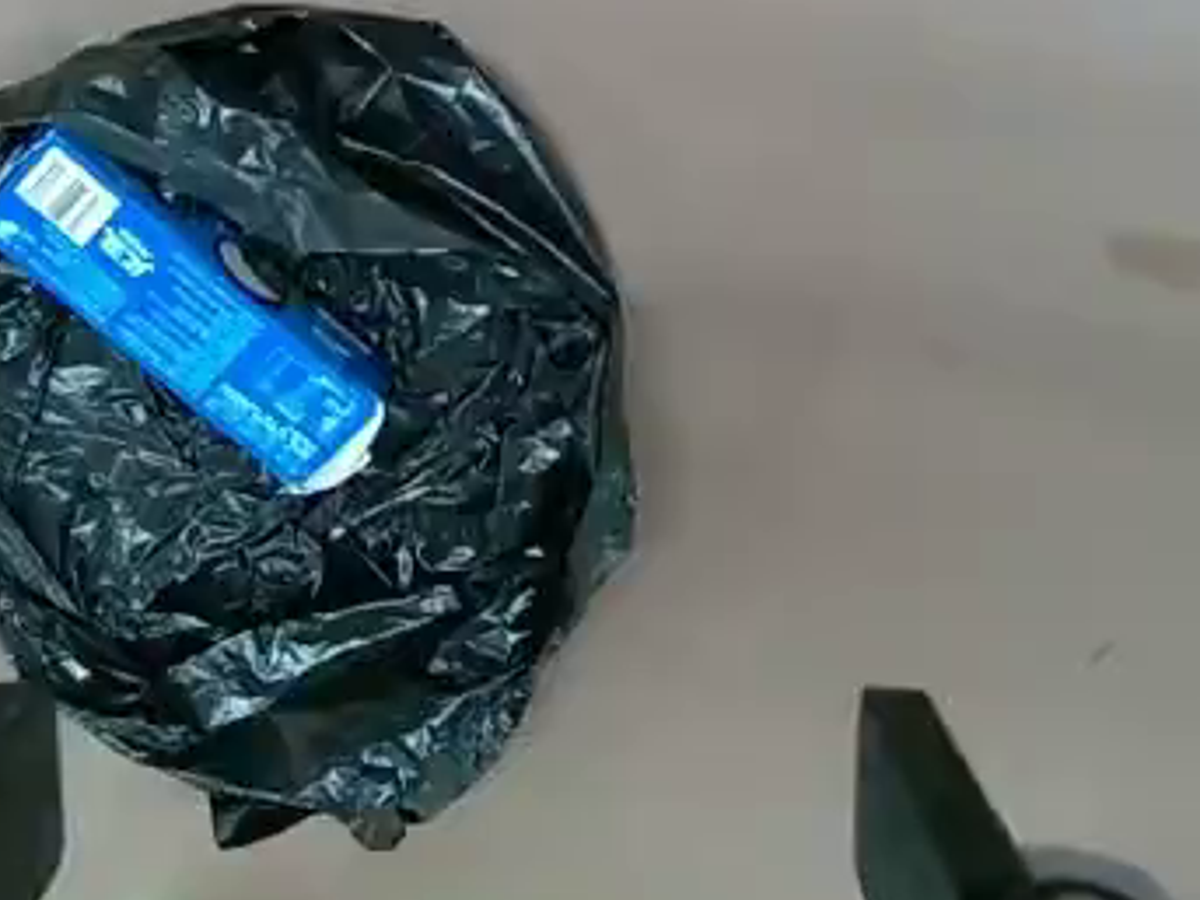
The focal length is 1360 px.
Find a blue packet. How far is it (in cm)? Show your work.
Location: (278, 379)
Opposite edges: (11, 159), (369, 452)
Size in the image = √((369 - 11)² + (452 - 159)²) = 463 px
True size ≈ 18.7 cm
Distance from the camera = focal length · true size / size in the image = 1360 · 18.7 / 463 = 54.9 cm
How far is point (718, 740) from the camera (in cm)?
68.4
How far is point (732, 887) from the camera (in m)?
0.711
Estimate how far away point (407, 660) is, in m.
0.628
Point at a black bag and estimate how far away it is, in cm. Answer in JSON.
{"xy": [327, 653], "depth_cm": 63.3}
